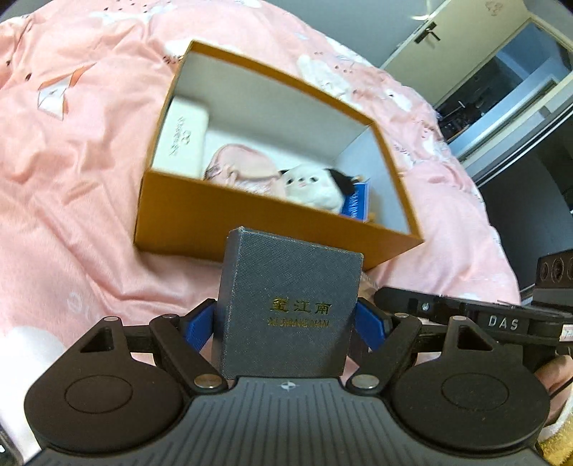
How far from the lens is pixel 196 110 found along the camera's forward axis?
307 mm

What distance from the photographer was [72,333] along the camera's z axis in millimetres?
113

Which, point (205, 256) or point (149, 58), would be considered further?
point (149, 58)

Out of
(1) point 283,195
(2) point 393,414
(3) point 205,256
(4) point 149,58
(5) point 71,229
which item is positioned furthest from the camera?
(4) point 149,58

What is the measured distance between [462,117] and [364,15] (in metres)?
3.181

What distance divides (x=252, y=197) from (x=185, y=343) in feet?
0.400

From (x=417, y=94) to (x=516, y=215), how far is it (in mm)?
1251

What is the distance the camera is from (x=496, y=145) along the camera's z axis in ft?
5.124

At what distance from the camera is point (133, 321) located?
190 mm

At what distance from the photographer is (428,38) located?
1.454 metres

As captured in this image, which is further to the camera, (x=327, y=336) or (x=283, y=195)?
(x=283, y=195)

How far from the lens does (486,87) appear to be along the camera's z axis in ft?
9.376

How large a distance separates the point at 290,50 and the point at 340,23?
1.569 m

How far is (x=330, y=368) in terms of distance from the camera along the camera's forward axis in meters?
0.123

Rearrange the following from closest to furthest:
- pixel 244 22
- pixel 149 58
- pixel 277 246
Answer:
pixel 277 246
pixel 149 58
pixel 244 22

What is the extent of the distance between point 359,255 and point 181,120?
10.64 inches

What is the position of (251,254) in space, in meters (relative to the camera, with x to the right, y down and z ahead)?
(-0.016, 0.007, 0.114)

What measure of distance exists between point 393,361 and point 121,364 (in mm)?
79

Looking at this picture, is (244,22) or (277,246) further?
(244,22)

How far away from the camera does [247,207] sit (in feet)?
0.629

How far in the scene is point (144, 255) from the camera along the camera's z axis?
0.220 m

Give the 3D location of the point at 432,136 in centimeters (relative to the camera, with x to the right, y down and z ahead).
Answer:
(54.9, -38.7, 85.3)

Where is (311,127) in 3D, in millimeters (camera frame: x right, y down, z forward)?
(37, -174, 390)
